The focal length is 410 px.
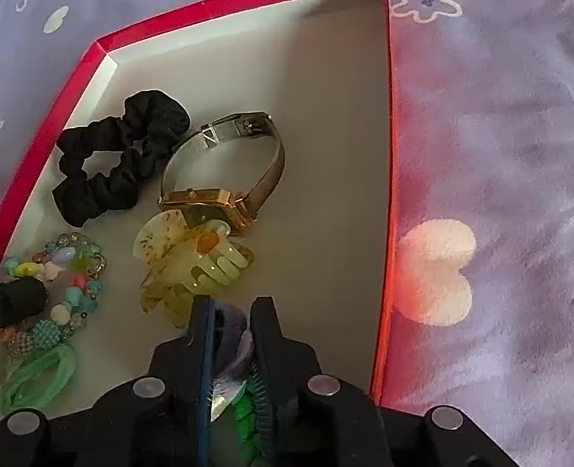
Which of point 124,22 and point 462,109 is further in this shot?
point 124,22

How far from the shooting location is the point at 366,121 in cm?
16.4

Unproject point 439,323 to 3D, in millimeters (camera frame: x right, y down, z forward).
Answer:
(48, 28, 120)

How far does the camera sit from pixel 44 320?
0.158 meters

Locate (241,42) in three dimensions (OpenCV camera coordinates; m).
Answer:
(-0.024, -0.114, 0.224)

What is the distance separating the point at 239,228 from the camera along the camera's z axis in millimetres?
155

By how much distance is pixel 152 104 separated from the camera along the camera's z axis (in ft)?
0.642

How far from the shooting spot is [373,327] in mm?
125

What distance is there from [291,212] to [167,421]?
0.099 m

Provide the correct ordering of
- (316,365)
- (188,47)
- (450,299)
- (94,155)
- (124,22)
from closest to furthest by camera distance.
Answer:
(316,365), (450,299), (94,155), (188,47), (124,22)

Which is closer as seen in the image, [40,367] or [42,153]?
[40,367]

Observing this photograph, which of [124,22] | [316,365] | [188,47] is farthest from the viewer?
[124,22]

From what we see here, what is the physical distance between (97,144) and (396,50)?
0.540 feet

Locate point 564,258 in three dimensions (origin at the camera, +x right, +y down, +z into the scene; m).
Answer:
(0.093, 0.010, 0.113)

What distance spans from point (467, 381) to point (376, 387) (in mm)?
34

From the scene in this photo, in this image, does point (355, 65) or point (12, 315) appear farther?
point (355, 65)

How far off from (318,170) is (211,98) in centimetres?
8.4

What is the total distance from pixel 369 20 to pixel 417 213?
0.377ft

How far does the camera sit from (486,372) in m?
0.107

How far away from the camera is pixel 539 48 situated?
15.1 centimetres

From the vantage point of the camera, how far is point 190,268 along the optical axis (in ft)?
0.448

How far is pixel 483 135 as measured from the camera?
5.71 inches

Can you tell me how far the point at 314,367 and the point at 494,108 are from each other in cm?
12.7
